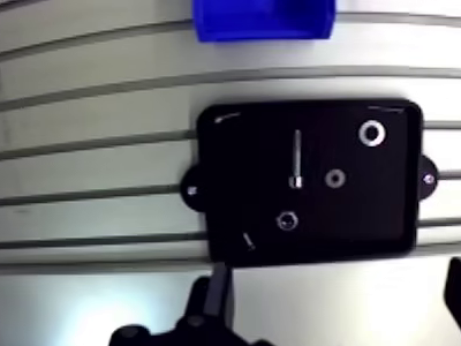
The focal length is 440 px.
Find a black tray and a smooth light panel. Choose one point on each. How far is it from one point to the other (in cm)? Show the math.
Black tray: pixel (383, 212), depth ≈ 41.5 cm
Smooth light panel: pixel (123, 311), depth ≈ 45.0 cm
Difference in the image plane ≈ 28.4 cm
Depth difference = 45.0 - 41.5 = 3.5 cm
Straight-line distance = √(difference in the image plane² + depth difference²) = √(28.4² + 3.5²) = 28.6 cm
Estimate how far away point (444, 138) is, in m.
0.394
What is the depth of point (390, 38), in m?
0.359
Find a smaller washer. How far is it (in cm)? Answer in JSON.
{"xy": [334, 178], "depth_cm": 40.2}
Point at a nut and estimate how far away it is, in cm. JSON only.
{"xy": [288, 220], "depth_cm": 41.5}
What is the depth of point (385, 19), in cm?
35.6
